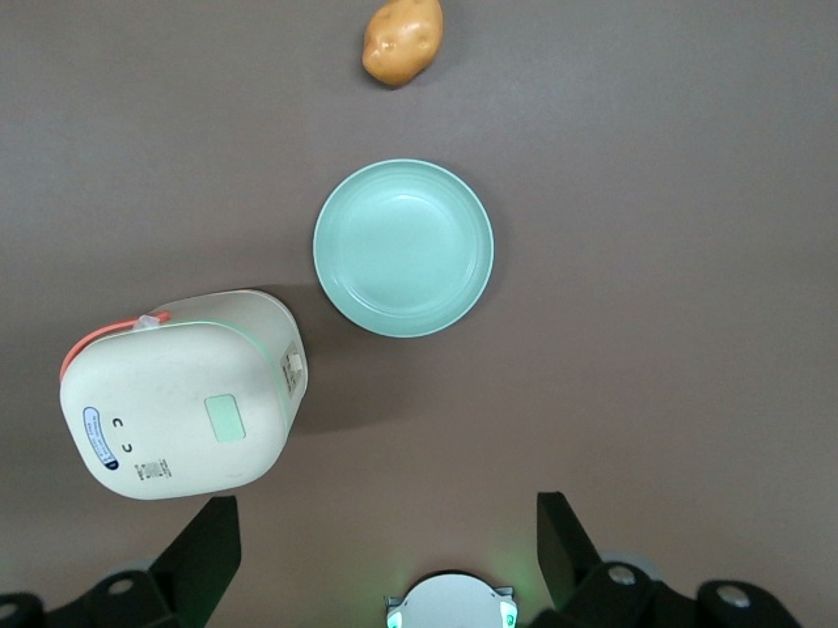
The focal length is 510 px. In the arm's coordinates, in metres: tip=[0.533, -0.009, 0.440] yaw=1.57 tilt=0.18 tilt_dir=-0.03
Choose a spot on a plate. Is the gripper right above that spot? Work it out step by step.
Plate: at (402, 232)
Spot straight below the gripper: (418, 245)
Error right in the image ≈ -0.018 m
Error up in the image ≈ 0.016 m
Image right, in the arm's axes = (cos(yaw), sin(yaw)) = (cos(1.57), sin(1.57)) = (0.001, 1.000)
Image up, in the arm's axes = (-sin(yaw), cos(yaw)) = (-1.000, 0.001)
Move = error right × image right + error up × image up = -0.018 × (0.001, 1.000) + 0.016 × (-1.000, 0.001) = (-0.016, -0.018) m
Target = tip + move = (0.533, -0.009) + (-0.016, -0.018) = (0.517, -0.027) m
Length of the move = √((-0.016)² + (-0.018)²) = 0.024 m
Lined up (within 0.02 m)? 0.024 ≥ 0.02, so no
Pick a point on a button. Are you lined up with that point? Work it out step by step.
Button: at (223, 408)
Spot straight below the gripper: (418, 245)
Error right in the image ≈ -0.168 m
Error up in the image ≈ -0.107 m
Image right, in the arm's axes = (cos(yaw), sin(yaw)) = (cos(1.57), sin(1.57)) = (0.001, 1.000)
Image up, in the arm's axes = (-sin(yaw), cos(yaw)) = (-1.000, 0.001)
Move = error right × image right + error up × image up = -0.168 × (0.001, 1.000) + (-0.107) × (-1.000, 0.001) = (0.107, -0.168) m
Target = tip + move = (0.533, -0.009) + (0.107, -0.168) = (0.640, -0.177) m
Length of the move = √(0.107² + (-0.168)²) = 0.199 m
Lined up (within 0.02 m)? 0.199 ≥ 0.02, so no
